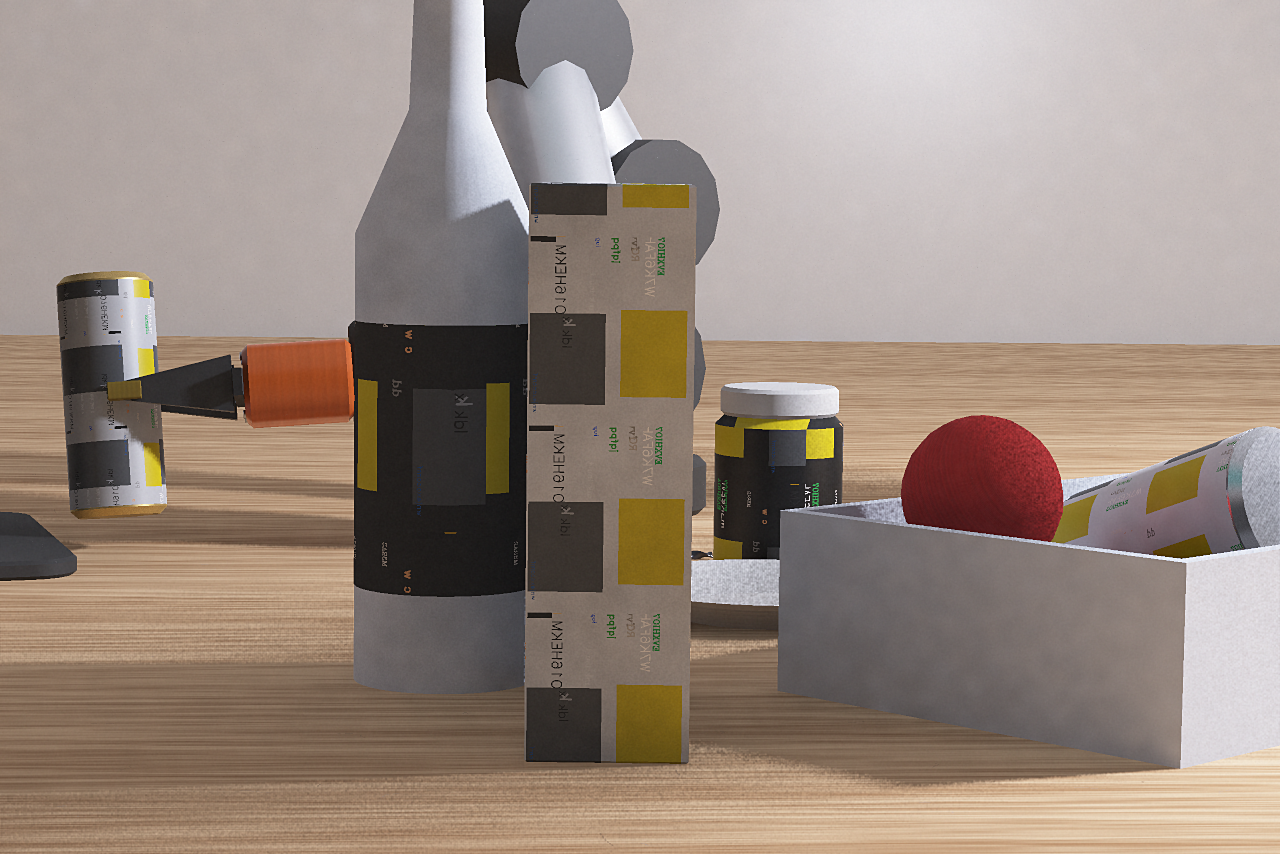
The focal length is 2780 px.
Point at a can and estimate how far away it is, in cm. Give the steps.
Pixel: (100, 425)
Opposite edges: (104, 272), (119, 517)
Apparent size = √((119 - 104)² + (517 - 272)²) = 245 px
Actual size ≈ 13.4 cm
Depth = focal length · actual size / apparent size = 2780 · 13.4 / 245 = 152.0 cm
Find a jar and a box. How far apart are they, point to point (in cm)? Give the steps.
Jar: at (772, 462), depth ≈ 143.6 cm
Box: at (609, 472), depth ≈ 99.0 cm
Gap in the image plane ≈ 7.9 cm
Depth gap = 143.6 - 99.0 = 44.6 cm
Distance = √(gap in the image plane² + depth gap²) = √(7.9² + 44.6²) = 45.3 cm
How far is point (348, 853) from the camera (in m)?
0.86
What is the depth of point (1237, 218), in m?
3.67
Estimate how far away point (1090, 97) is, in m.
3.64
